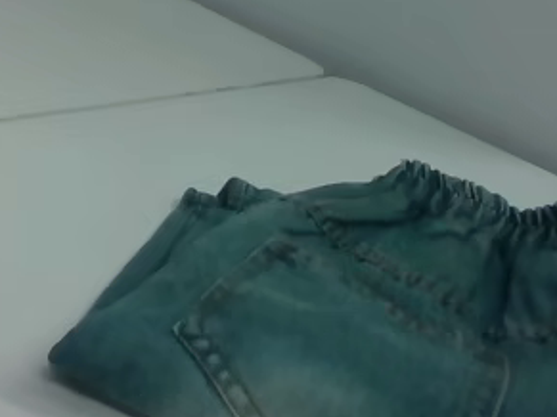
1. At what distance from the camera does pixel (x=192, y=123) appear?
Approx. 76.0 centimeters.
2. The shorts @ (x=393, y=373) and pixel (x=228, y=362): distance?
Approx. 6.9 centimeters.
3. I want to know how far the gathered waist @ (x=489, y=219) is from the camera.
Approx. 60.0 centimeters.
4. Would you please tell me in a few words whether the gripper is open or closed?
No gripper is visible.
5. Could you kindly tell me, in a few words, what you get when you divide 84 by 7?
It's 12.
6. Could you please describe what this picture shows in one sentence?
A folded denim garment with an elasticated waist and a stitched pocket lies on a pale, flat surface with a seam across it.
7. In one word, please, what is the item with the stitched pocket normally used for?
Wearing
